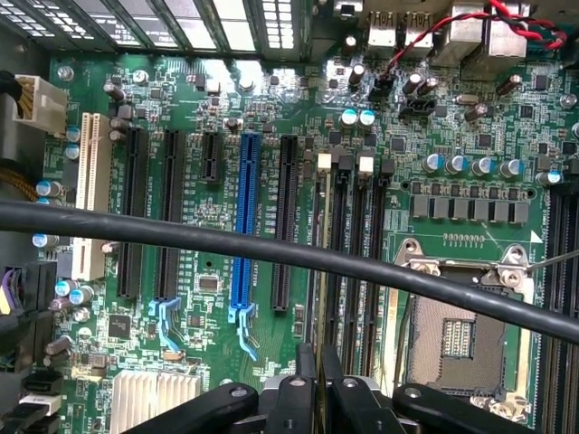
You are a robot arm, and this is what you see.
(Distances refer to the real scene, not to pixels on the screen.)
distance from the spot at (237, 80) to the spot at (74, 249) is roughly 12 cm
In this image, the depth of the spot at (33, 65) is roughly 19 cm.
Looking through the camera, the spot at (545, 116) is about 19 cm away.
The straight-line distance between the spot at (289, 16) and the spot at (545, 116) is 15 cm.
The spot at (237, 80) is at a depth of 19 cm.
The depth of the spot at (260, 273) is 19 cm.
Measured from the camera, the closer of the spot at (289, 16) and the spot at (74, 249) is the spot at (289, 16).
